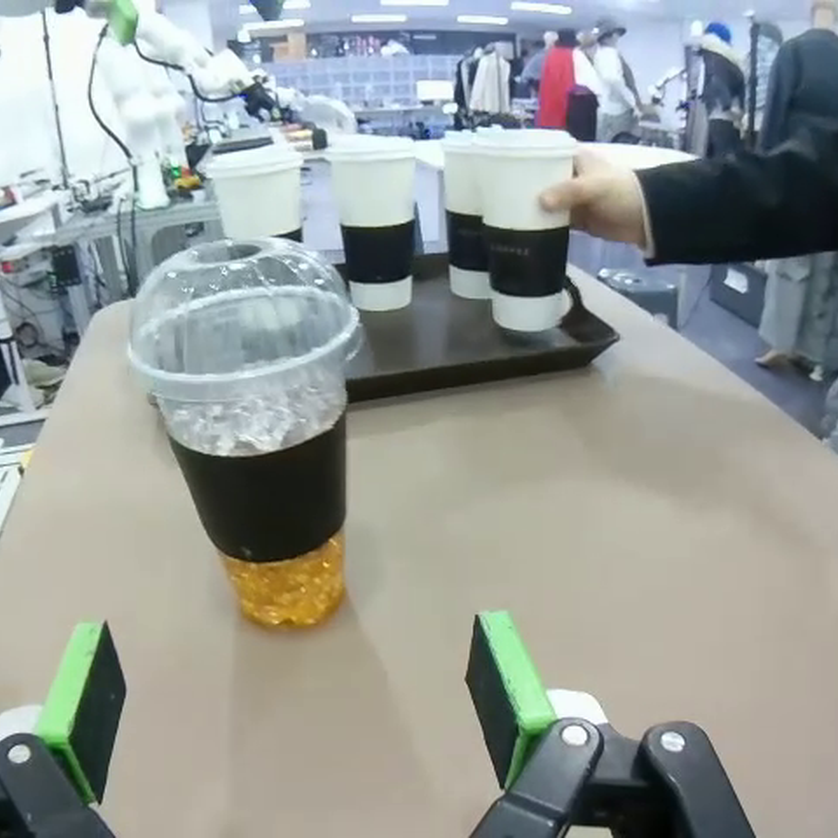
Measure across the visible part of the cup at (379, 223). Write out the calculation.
Actual span: about 7.1 cm
Edge pixels: (341, 223), (414, 223)
Span in pixels = 414 - 341 = 73 px
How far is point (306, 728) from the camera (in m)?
0.250
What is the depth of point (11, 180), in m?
1.890
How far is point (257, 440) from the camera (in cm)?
23.0
